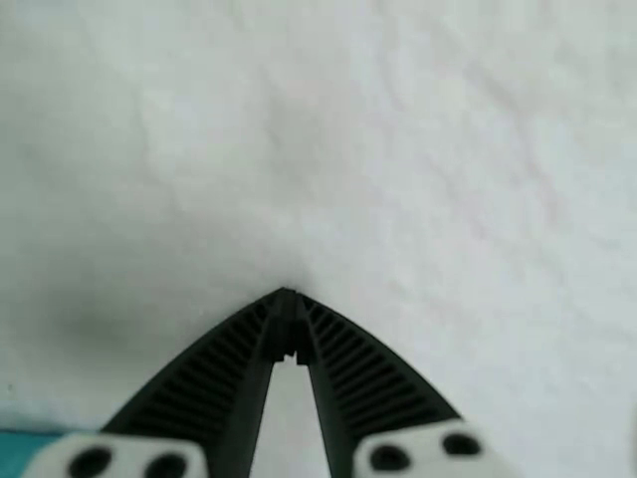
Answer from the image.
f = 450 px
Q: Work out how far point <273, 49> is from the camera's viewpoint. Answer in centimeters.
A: Approx. 9.4cm.
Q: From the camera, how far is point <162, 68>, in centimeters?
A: Approx. 9.6cm.
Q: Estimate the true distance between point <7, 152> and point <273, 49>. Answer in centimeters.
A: Approx. 6.5cm.
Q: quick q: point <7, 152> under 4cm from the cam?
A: Nope.
